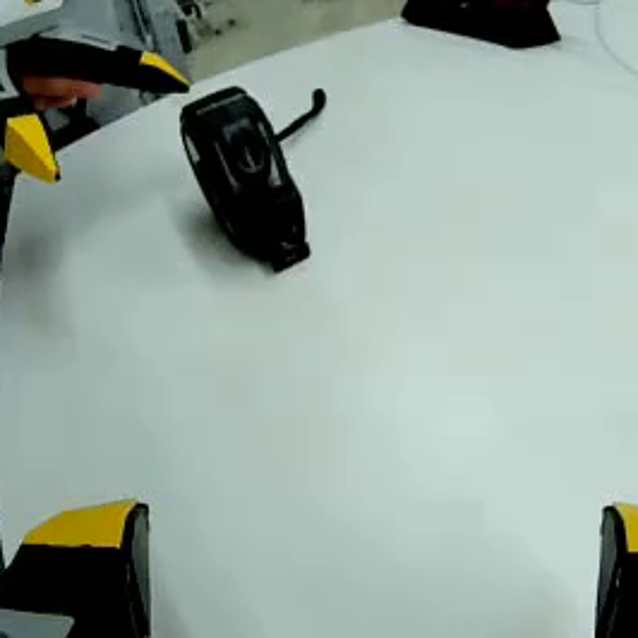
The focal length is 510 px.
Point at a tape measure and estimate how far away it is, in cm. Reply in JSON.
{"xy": [245, 178], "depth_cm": 26.4}
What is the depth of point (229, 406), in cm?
21.1
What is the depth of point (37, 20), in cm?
26.9
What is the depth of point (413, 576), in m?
0.15
